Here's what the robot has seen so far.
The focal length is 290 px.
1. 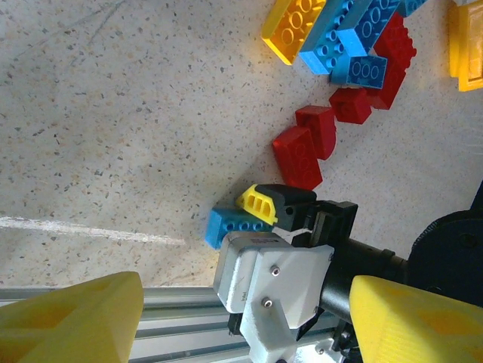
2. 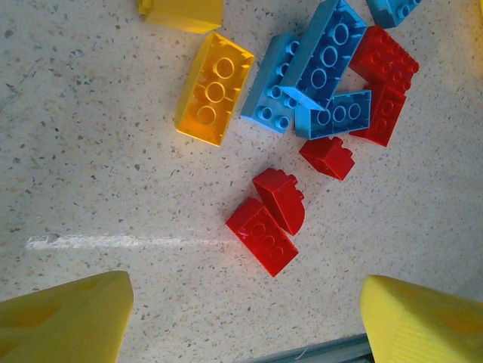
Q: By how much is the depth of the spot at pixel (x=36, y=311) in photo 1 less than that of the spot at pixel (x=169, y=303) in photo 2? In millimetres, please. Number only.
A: 174
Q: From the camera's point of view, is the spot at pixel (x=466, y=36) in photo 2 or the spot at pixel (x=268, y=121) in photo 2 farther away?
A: spot at pixel (x=466, y=36) in photo 2
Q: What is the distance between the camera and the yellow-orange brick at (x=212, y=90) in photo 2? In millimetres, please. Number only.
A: 188
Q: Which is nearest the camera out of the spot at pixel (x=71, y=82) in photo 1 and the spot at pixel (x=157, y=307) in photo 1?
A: spot at pixel (x=71, y=82) in photo 1
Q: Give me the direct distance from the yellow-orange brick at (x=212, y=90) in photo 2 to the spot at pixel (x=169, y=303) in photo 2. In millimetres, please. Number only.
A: 173
